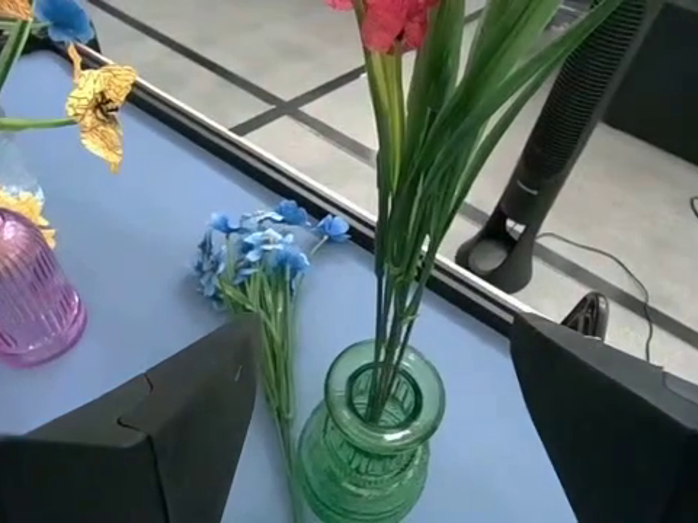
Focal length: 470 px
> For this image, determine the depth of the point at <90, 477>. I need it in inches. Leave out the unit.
1.8
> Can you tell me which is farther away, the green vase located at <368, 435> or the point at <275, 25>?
point at <275, 25>
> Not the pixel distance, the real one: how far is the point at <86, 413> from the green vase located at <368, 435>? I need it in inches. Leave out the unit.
5.3
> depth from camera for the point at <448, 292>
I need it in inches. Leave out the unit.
15.4
